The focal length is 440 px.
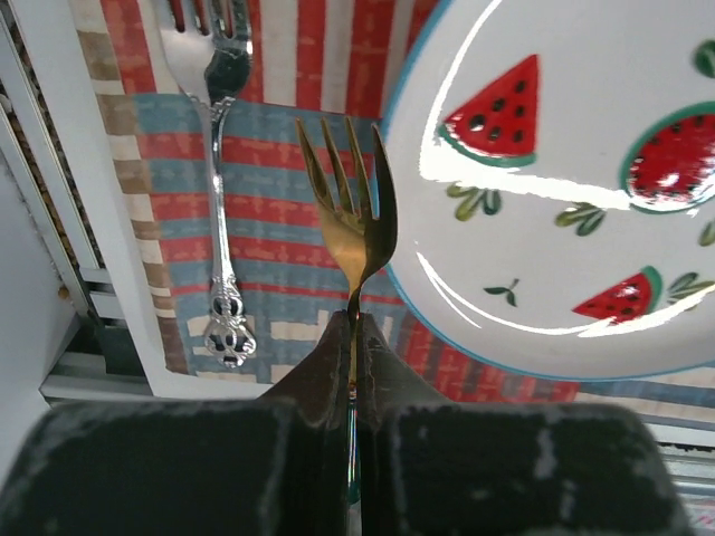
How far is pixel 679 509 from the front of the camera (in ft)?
0.098

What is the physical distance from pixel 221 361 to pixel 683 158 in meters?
0.219

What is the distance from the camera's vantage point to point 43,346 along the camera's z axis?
0.276 m

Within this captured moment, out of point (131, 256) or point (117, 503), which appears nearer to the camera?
point (117, 503)

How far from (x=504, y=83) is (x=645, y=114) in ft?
0.157

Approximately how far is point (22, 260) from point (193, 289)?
13.2 centimetres

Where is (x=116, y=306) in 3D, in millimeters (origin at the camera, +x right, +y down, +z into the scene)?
(-141, 22, 249)

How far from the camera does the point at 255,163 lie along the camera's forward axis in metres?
0.161

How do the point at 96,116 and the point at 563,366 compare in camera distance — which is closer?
the point at 96,116

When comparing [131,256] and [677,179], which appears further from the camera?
[131,256]

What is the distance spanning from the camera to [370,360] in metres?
0.099

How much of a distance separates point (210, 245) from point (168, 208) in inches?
0.90

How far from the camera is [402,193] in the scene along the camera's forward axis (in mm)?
155

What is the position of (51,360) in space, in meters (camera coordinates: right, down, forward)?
(-0.205, 0.061, 0.286)

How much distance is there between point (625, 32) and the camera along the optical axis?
12.1cm

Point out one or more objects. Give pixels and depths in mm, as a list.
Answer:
- silver fork (213, 168): 161 mm
- watermelon plate (581, 257): 176 mm
- striped placemat (269, 168): 162 mm
- gold fork (349, 218): 130 mm

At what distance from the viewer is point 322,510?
0.197 ft

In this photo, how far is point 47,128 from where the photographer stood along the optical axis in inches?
7.07
